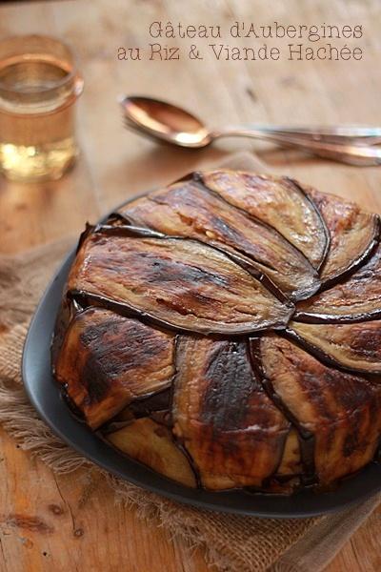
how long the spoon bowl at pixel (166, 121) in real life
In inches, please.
2.5 inches
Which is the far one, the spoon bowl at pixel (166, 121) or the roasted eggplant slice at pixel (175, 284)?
the spoon bowl
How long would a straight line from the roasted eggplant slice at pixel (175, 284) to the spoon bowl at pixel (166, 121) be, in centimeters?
24.5 centimeters
